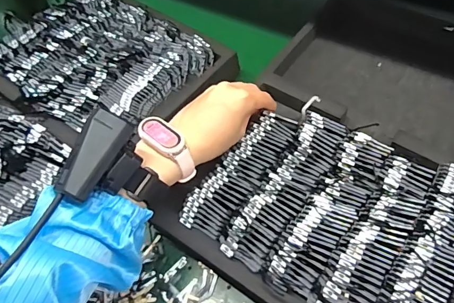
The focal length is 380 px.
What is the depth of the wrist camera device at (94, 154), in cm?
29.5
